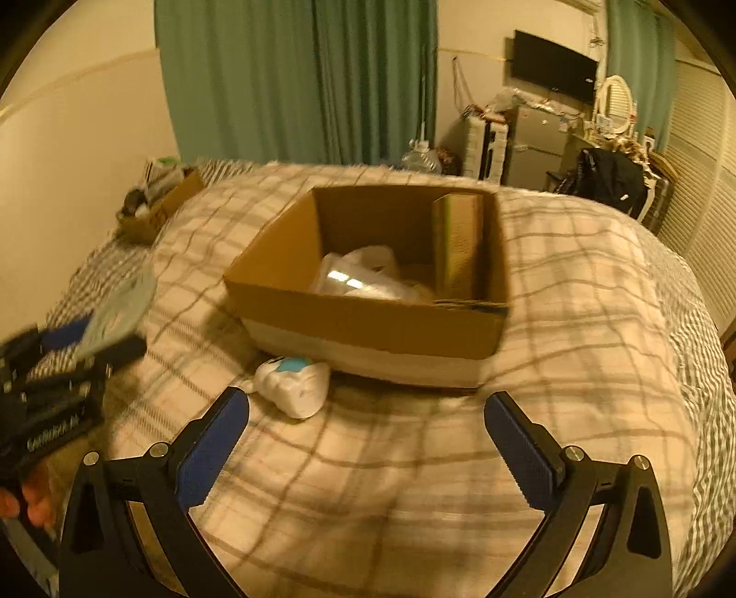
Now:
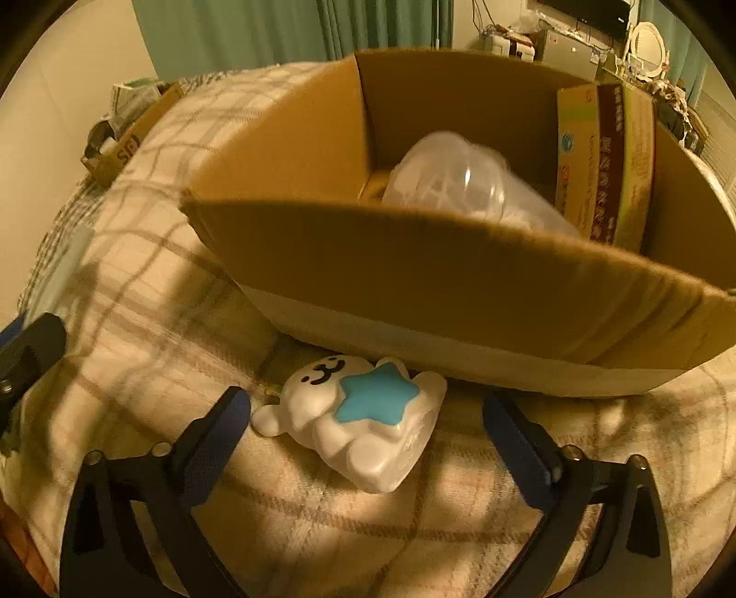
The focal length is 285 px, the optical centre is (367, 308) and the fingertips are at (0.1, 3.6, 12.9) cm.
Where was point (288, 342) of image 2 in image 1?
[262, 354]
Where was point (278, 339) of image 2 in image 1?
[257, 353]
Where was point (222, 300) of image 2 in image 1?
[232, 329]
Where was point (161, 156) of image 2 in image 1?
[194, 239]
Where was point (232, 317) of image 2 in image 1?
[236, 338]
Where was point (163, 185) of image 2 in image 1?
[197, 259]
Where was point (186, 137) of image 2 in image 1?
[211, 228]
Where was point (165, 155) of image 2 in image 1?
[196, 238]
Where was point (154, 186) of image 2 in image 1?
[191, 259]
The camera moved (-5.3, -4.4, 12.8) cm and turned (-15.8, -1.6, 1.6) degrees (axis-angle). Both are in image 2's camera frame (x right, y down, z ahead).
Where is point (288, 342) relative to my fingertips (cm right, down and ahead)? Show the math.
In image 1: (262, 354)
Lens distortion: small
Corrected for the turn = (262, 354) rotated by (15.8, 1.6, -1.6) degrees = (272, 278)
Parallax in y = 278 - 342 = -64 px
Pixels from centre = 278 - 308 = -30 px
Depth = (focal length * move down - pixels from centre * move ahead) / parallax = (285 * (-4.4) - (-30) * 12.8) / (-64) = (-1254 - (-384)) / (-64) = -870 / (-64) = 13.6 cm
Right of the camera ≈ -3.9 cm
Down from the camera ≈ 1.6 cm
Offset = (right, down, depth) - fingertips = (-3.9, 1.6, 13.6) - (0.1, 3.6, 12.9) = (-4.0, -2.0, 0.7) cm
Between the fingers? maybe
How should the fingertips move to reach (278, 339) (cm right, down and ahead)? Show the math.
In image 1: (257, 353)
Lens distortion: small
Corrected for the turn = (257, 353) rotated by (15.8, 1.6, -1.6) degrees = (267, 277)
Parallax in y = 277 - 339 = -62 px
Pixels from centre = 277 - 308 = -31 px
Depth = (focal length * move down - pixels from centre * move ahead) / parallax = (285 * (-4.4) - (-31) * 12.8) / (-62) = (-1254 - (-396.8)) / (-62) = -857.2 / (-62) = 13.8 cm
Right of the camera ≈ -4.5 cm
Down from the camera ≈ 1.6 cm
Offset = (right, down, depth) - fingertips = (-4.5, 1.6, 13.8) - (0.1, 3.6, 12.9) = (-4.6, -2.0, 0.9) cm
Between the fingers? maybe
